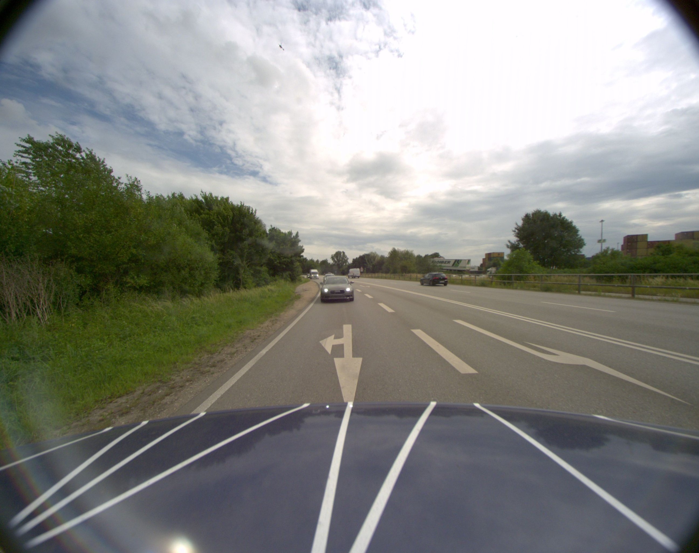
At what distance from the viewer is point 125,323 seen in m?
6.57

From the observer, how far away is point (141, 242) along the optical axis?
9.11 meters

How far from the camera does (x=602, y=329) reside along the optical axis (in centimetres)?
644

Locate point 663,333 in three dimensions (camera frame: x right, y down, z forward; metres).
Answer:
(7.50, 1.30, 5.89)

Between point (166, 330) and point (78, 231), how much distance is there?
5.34m

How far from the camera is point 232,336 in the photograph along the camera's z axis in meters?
6.92

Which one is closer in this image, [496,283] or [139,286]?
[139,286]

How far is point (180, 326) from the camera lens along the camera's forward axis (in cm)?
721

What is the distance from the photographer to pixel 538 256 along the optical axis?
42.2 m

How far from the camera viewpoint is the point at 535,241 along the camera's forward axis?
43.3m

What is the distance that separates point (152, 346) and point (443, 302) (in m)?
11.8

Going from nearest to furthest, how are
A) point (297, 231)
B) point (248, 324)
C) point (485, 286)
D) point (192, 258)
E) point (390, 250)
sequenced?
point (248, 324) < point (192, 258) < point (485, 286) < point (297, 231) < point (390, 250)

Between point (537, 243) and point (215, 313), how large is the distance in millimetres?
50389

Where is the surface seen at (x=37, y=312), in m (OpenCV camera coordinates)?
(-8.67, 0.93, 6.79)

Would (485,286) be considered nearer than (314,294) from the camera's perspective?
No

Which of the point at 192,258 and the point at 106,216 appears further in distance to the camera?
the point at 192,258

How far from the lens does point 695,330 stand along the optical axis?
609 centimetres

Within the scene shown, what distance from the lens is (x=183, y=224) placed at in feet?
47.8

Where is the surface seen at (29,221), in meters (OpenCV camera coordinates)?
(-10.26, -1.85, 7.84)

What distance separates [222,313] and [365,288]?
55.8 ft

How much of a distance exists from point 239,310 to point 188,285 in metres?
5.30

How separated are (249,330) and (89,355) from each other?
11.5ft

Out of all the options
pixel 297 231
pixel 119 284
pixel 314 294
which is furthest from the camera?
pixel 297 231
